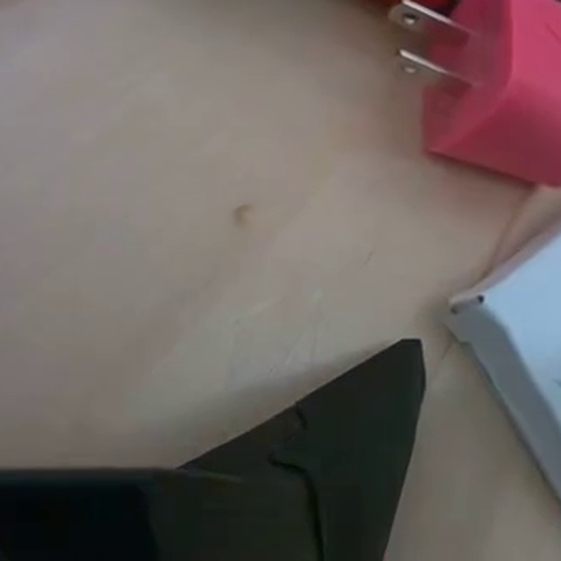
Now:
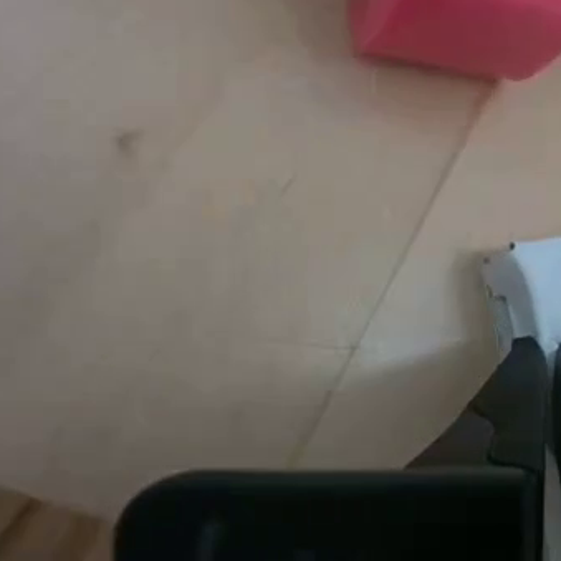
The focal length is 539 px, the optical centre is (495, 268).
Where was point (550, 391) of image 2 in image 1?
on the gripper
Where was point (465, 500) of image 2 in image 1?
on the gripper
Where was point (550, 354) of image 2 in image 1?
on the gripper
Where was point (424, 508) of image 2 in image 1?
on the gripper
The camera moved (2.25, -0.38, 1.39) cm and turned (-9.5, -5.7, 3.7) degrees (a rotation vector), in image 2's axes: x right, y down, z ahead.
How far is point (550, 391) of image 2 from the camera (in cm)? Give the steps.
In image 1: it moves with the camera, so can't triangulate
Estimated depth ≈ 8.7 cm
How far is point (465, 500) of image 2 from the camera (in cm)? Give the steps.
In image 1: it moves with the camera, so can't triangulate
Estimated depth ≈ 3.5 cm
